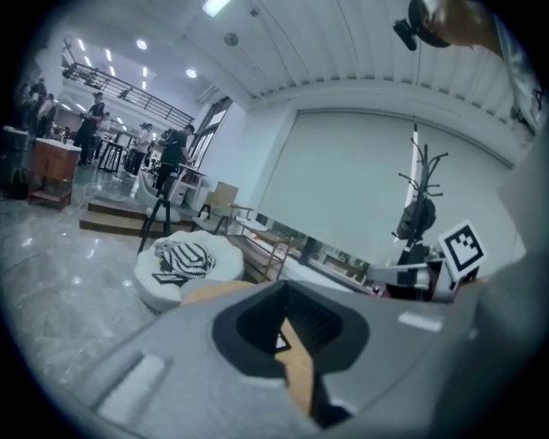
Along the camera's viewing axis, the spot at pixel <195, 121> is 4980 millimeters out.
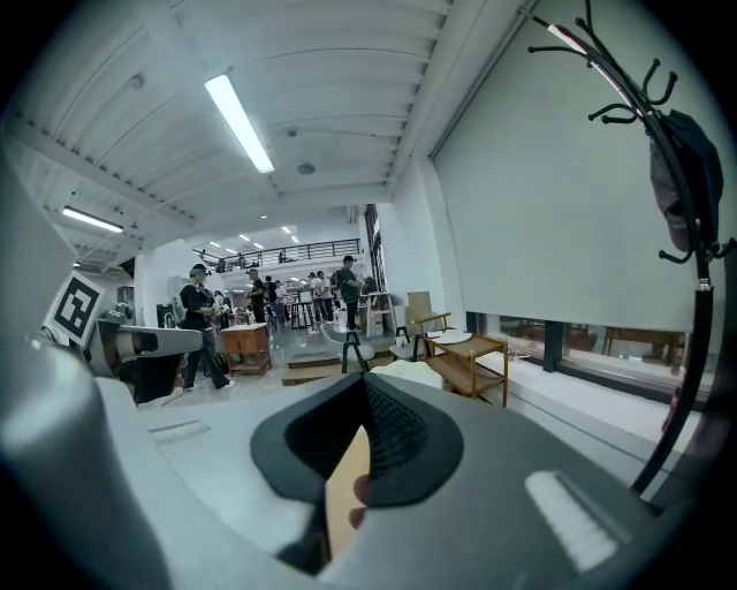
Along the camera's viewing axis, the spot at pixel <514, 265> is 983 millimeters out.
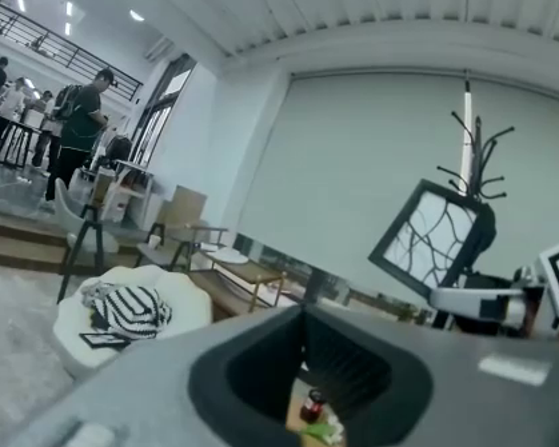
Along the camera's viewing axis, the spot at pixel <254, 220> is 1852 millimeters out.
